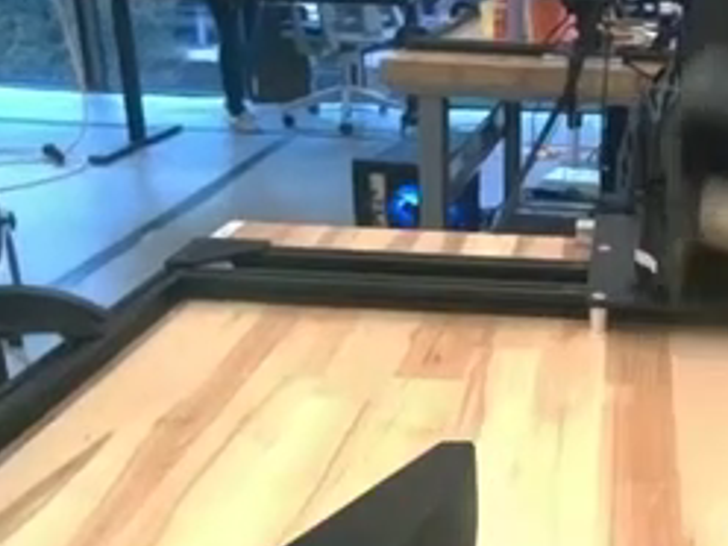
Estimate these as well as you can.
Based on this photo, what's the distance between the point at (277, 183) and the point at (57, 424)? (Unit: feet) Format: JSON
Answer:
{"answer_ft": 11.4}
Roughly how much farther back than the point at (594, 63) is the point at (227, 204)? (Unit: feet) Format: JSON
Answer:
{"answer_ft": 6.3}
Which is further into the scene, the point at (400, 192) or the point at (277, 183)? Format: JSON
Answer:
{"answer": "point at (277, 183)"}
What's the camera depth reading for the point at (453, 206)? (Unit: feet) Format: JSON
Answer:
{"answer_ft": 7.7}
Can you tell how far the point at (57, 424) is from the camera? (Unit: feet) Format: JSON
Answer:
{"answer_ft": 1.9}
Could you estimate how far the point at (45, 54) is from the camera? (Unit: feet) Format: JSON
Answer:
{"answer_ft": 16.0}
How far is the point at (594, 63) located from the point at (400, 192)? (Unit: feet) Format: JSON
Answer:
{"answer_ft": 2.8}
